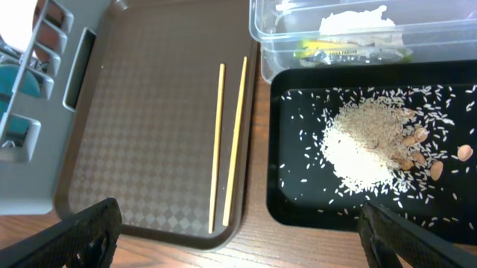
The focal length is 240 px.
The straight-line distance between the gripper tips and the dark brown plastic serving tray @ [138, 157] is thirty-one centimetres.
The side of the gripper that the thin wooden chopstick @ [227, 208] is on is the left.
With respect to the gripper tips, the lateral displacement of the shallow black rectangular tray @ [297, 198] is seven centimetres to the right.
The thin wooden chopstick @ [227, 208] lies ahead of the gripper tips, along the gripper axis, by seventeen centimetres.
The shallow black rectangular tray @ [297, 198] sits thirty centimetres from the camera.
